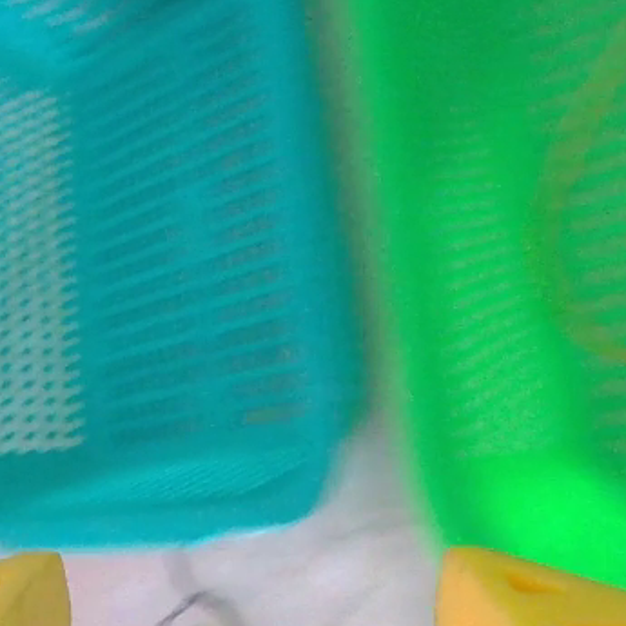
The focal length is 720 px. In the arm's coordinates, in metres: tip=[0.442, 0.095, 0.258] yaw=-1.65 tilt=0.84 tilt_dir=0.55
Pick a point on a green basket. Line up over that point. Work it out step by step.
Green basket: pixel (596, 57)
Where the gripper would land: (559, 499)
Error right in the image ≈ 0.027 m
Error up in the image ≈ 0.185 m
Image right, in the arm's axes = (cos(yaw), sin(yaw)) = (cos(-1.65), sin(-1.65)) = (-0.079, -0.997)
Image up, in the arm's axes = (-sin(yaw), cos(yaw)) = (0.997, -0.079)
Move = error right × image right + error up × image up = 0.027 × (-0.079, -0.997) + 0.185 × (0.997, -0.079) = (0.182, -0.042) m
New position = tip + move = (0.442, 0.095) + (0.182, -0.042) = (0.624, 0.053) m
Distance to move = √(0.182² + (-0.042)²) = 0.187 m
Lined up to begin with (within 0.02 m)? 0.187 ≥ 0.02, so no
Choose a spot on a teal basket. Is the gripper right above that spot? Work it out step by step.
Teal basket: pixel (144, 369)
Where the gripper would land: (559, 499)
Error right in the image ≈ -0.237 m
Error up in the image ≈ 0.070 m
Image right, in the arm's axes = (cos(yaw), sin(yaw)) = (cos(-1.65), sin(-1.65)) = (-0.079, -0.997)
Image up, in the arm's axes = (-sin(yaw), cos(yaw)) = (0.997, -0.079)
Move = error right × image right + error up × image up = -0.237 × (-0.079, -0.997) + 0.070 × (0.997, -0.079) = (0.089, 0.231) m
New position = tip + move = (0.442, 0.095) + (0.089, 0.231) = (0.531, 0.326) m
Distance to move = √(0.089² + 0.231²) = 0.248 m
Lined up (within 0.02 m)? 0.248 ≥ 0.02, so no
